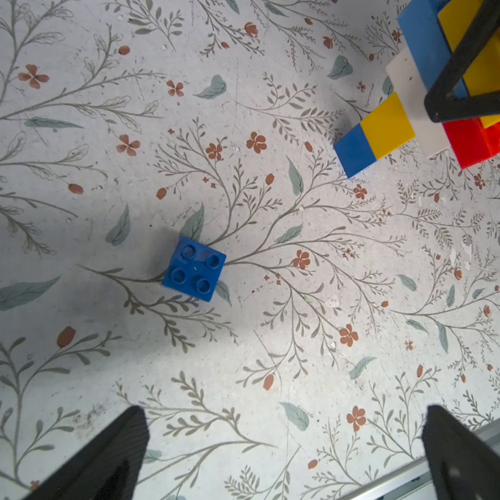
Seen by the camera, which item is not farther left, the yellow brick near (387, 127) or the blue square studded brick near (193, 273)?
Answer:
the yellow brick
Trimming the picture strip by strip from its top, does the yellow brick near (387, 127) survive longer than the blue square studded brick near (193, 273)?
Answer:
no
Asked which side of the yellow brick near (387, 127) the blue square studded brick near (193, 273) is on, which answer would be a lie, right or left?
Answer:
right
If y counts upward from the bottom of the image, does min(y of the blue square studded brick near (193, 273), y of the yellow brick near (387, 127)) equal the y of the blue square studded brick near (193, 273)?
Answer:
yes
